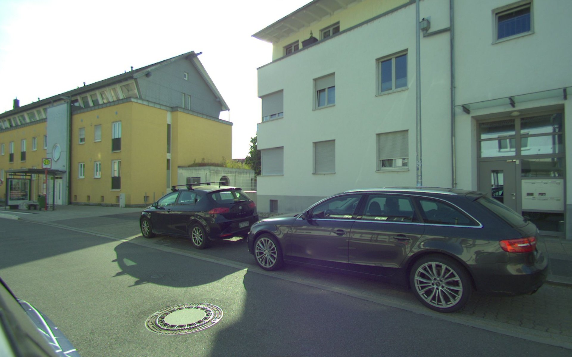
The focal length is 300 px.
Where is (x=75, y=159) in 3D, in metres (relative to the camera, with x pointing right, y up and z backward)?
(-17.24, 1.48, -24.84)

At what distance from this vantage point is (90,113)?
78.2ft

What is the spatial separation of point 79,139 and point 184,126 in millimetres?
8910

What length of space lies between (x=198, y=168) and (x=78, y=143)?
36.1 feet

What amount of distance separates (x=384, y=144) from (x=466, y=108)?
9.10 feet

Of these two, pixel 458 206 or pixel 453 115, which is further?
pixel 453 115

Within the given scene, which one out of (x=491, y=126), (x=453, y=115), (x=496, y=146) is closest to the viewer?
(x=453, y=115)

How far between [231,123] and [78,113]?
12.8 metres

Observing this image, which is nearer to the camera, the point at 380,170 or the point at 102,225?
the point at 380,170

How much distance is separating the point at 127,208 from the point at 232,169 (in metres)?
8.08

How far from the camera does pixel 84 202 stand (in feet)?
78.6

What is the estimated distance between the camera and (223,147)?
28565 millimetres

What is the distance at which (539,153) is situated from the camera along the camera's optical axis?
8164 mm

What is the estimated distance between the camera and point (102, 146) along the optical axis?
22.9m

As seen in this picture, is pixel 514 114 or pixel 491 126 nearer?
pixel 514 114

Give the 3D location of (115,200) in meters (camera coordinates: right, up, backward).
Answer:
(-12.23, -1.66, -21.88)

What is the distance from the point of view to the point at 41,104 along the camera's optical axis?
97.0 feet

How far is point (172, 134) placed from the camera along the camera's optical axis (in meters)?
24.0

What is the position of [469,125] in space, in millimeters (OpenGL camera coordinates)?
(5591, 1504, -8846)

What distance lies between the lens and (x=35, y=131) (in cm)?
2874

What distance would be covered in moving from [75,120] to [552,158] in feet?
99.8

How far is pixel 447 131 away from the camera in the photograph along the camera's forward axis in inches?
364

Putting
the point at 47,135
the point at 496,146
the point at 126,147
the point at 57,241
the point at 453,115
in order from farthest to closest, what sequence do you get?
the point at 47,135 > the point at 126,147 > the point at 496,146 > the point at 453,115 > the point at 57,241
